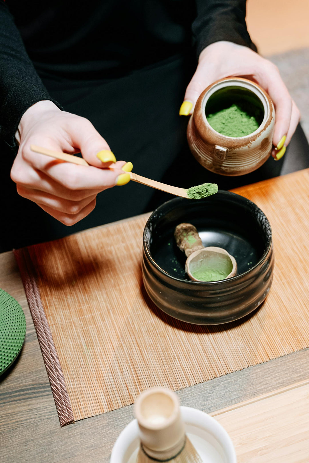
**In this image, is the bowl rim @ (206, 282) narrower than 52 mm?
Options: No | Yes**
No

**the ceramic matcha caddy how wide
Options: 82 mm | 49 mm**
82 mm

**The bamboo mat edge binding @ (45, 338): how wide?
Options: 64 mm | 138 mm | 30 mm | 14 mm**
14 mm

